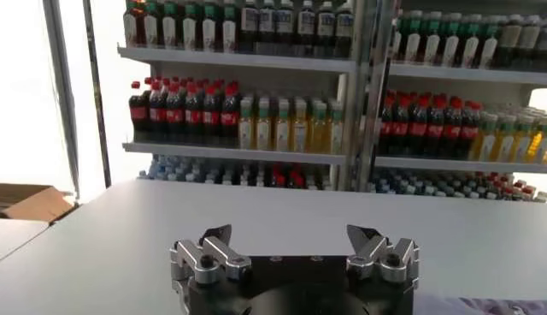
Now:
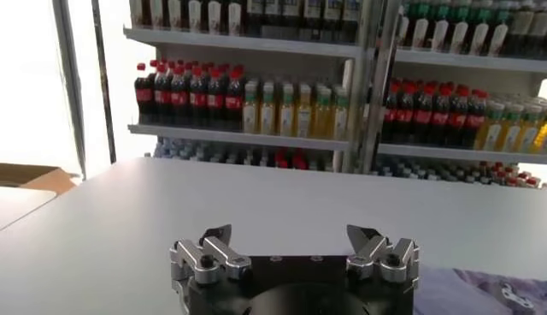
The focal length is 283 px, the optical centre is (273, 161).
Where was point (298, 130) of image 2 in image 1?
[295, 145]
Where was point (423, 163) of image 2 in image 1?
[420, 175]
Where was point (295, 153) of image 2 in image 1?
[292, 168]
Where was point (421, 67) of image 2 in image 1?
[414, 79]
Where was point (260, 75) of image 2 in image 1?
[255, 91]
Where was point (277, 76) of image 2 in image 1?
[272, 92]
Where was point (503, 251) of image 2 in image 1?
[510, 273]
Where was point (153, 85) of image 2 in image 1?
[148, 102]
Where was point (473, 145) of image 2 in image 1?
[468, 155]
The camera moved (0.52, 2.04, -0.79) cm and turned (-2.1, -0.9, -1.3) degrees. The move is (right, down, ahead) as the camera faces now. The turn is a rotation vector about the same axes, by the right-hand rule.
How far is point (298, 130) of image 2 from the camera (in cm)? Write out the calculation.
Match in image 1: (295, 145)
Lens distortion: small
Without the rotation = (295, 145) rotated by (2.1, 0.9, 1.3) degrees = (300, 135)
Disparity in y = 135 − 130 = 5 px, too small to triangulate
Estimated depth ≈ 113.3 cm
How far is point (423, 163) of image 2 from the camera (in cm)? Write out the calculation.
Match in image 1: (420, 175)
Lens distortion: small
Without the rotation = (420, 175) rotated by (2.1, 0.9, 1.3) degrees = (425, 168)
Disparity in y = 168 − 163 = 5 px, too small to triangulate
Estimated depth ≈ 139.1 cm
